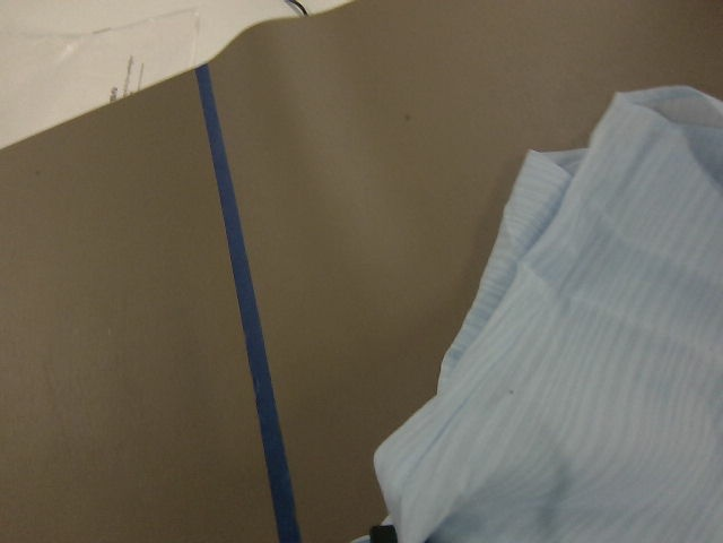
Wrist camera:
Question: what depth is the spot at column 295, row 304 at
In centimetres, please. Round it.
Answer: 28 cm.

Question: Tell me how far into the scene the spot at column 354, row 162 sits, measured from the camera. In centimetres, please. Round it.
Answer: 31 cm.

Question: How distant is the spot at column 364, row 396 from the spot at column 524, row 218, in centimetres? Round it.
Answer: 12 cm.

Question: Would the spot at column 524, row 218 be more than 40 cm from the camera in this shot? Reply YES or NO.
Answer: NO.

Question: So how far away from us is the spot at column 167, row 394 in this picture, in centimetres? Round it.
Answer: 28 cm.

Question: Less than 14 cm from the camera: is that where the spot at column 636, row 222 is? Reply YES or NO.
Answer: NO.

